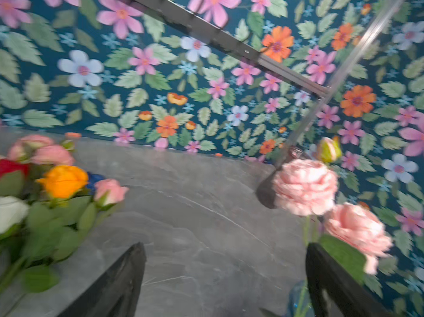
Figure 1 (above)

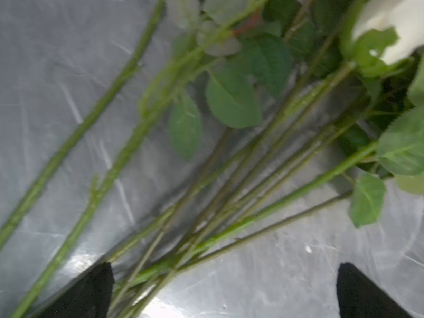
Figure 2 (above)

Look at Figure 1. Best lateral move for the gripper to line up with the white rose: left.
